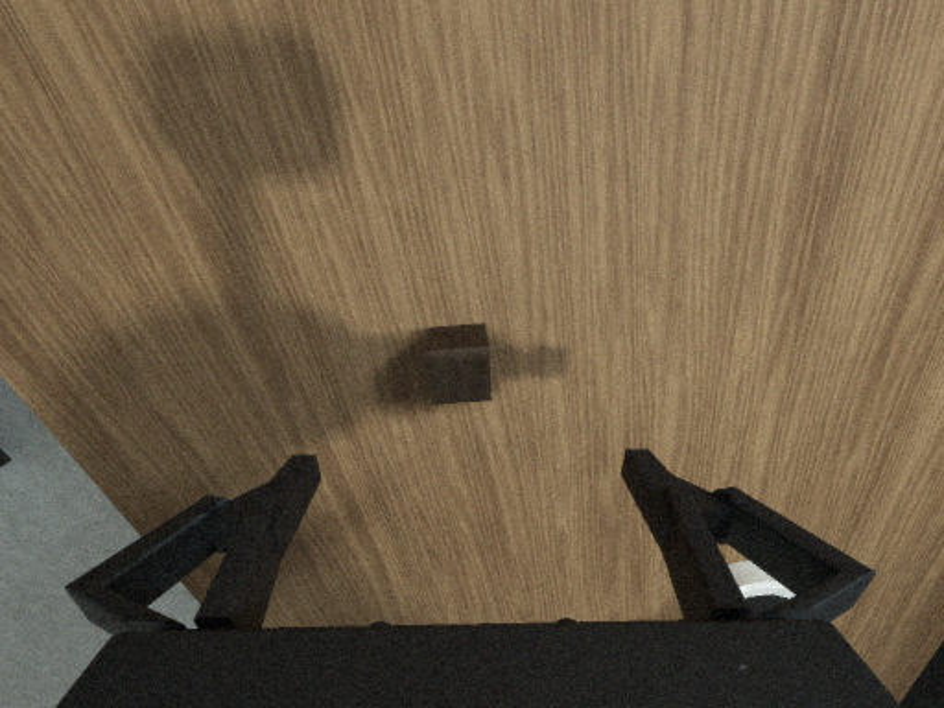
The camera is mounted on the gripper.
(1) Next target the point at column 920, row 28: what gripper-frame move gets the fingertips there (mm)?
Solution: right 184 / up 144 / forward 91
(2) Tell me whether the point at column 216, row 476 is left or right of the end effector.
Solution: left
(3) What is the depth gap between the gripper fingertips and the cube, along the approach direction only (mm)? Just the number.
Solution: 60
(4) In which direction and by how much should the end effector translate sideways to align with the cube (mm)?
Solution: left 6
(5) Is the gripper more to the left than the point at column 43, row 124 is?
Solution: no
(6) What advance is still needed to bring the fingertips level with the point at column 216, row 476 (mm)? Just the number.
Solution: 90
(7) Could you estimate how far the point at column 43, row 124 is from the camera (mm)? Just the number.
Solution: 154
